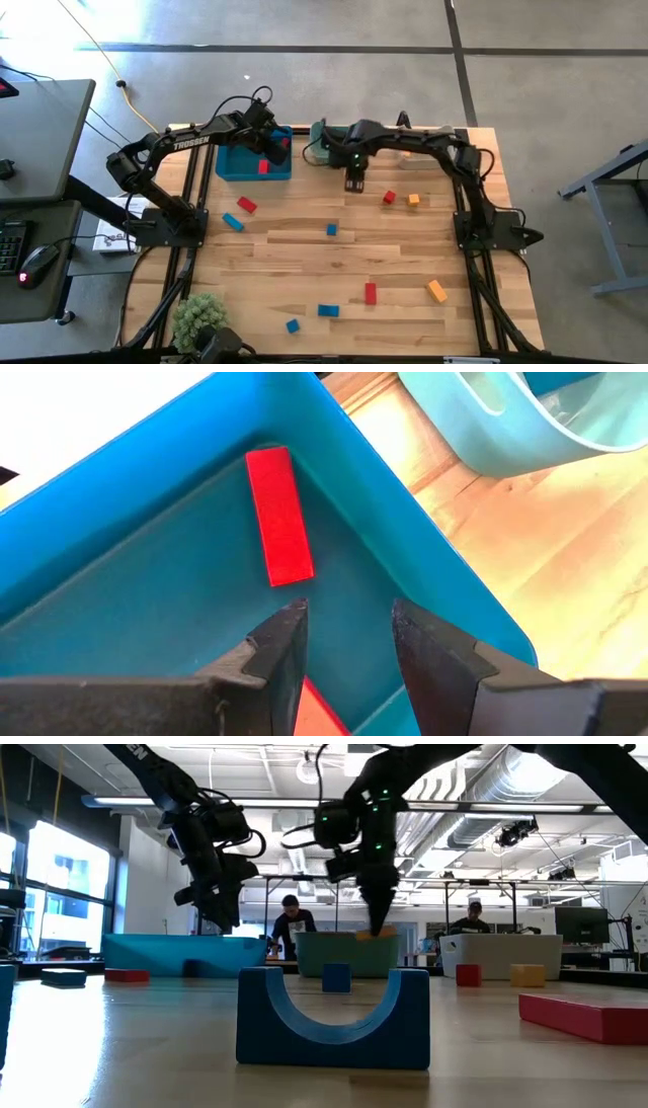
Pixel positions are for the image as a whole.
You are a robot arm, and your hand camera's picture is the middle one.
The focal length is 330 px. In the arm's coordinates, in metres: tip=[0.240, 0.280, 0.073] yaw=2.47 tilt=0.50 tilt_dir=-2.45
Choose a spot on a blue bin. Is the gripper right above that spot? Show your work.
Blue bin: at (406, 503)
Where the gripper would land: (328, 610)
Offset right in the picture ≈ 0.027 m
Offset up in the picture ≈ 0.045 m
Picture right, in the arm's axes = (cos(yaw), sin(yaw)) = (cos(2.47), sin(2.47)) = (-0.783, 0.622)
Picture up, in the arm's axes = (-sin(yaw), cos(yaw)) = (-0.622, -0.783)
Move = offset right × picture right + offset up × picture up = 0.027 × (-0.783, 0.622) + 0.045 × (-0.622, -0.783) = (-0.049, -0.018) m
New position = tip + move = (0.240, 0.280) + (-0.049, -0.018) = (0.191, 0.262) m
Distance to move = √((-0.049)² + (-0.018)²) = 0.052 m
Lined up (within 0.02 m)? 0.052 ≥ 0.02, so no
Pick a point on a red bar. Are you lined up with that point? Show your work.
Red bar: at (278, 516)
Where the gripper would land: (328, 610)
Offset right in the picture ≈ -0.029 m
Offset up in the picture ≈ 0.051 m
Picture right, in the arm's axes = (cos(yaw), sin(yaw)) = (cos(2.47), sin(2.47)) = (-0.783, 0.622)
Picture up, in the arm's axes = (-sin(yaw), cos(yaw)) = (-0.622, -0.783)
Move = offset right × picture right + offset up × picture up = -0.029 × (-0.783, 0.622) + 0.051 × (-0.622, -0.783) = (-0.009, -0.058) m
New position = tip + move = (0.240, 0.280) + (-0.009, -0.058) = (0.231, 0.222) m
Distance to move = √((-0.009)² + (-0.058)²) = 0.059 m
Lined up (within 0.02 m)? 0.059 ≥ 0.02, so no
